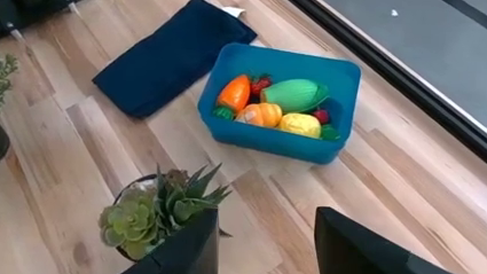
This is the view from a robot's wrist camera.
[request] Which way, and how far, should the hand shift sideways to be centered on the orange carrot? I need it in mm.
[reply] 15 millimetres to the left
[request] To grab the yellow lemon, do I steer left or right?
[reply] right
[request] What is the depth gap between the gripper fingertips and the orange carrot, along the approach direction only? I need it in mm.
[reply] 409 millimetres
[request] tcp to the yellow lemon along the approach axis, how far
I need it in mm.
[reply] 346 millimetres
